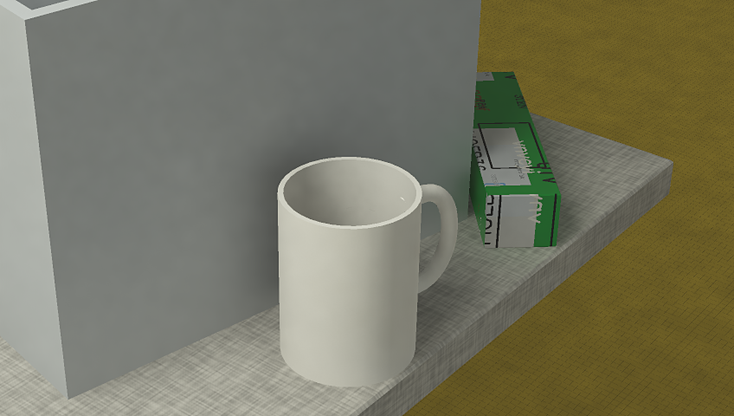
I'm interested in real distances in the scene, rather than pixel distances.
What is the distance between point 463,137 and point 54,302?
0.292 metres

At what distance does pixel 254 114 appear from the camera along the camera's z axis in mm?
761

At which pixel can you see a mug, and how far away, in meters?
(354,268), 0.729 meters

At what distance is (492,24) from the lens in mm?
2938

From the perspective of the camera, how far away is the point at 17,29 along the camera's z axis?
0.652m

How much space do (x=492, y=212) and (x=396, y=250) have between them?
160 mm

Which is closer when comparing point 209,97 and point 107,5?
point 107,5

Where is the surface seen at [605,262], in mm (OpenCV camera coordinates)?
(366, 83, 2151)

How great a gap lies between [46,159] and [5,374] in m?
0.153

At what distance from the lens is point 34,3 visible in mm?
1098

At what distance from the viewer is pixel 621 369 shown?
1.917 metres

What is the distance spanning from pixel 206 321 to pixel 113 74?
0.577 feet

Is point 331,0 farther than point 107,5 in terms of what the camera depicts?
Yes

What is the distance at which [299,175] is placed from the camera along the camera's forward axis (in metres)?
0.771

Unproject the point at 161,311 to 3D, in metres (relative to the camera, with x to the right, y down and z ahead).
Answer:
(-0.114, 0.057, 0.774)

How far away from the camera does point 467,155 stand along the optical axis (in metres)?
0.899

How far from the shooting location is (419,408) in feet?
6.026

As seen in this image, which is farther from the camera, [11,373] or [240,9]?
[11,373]
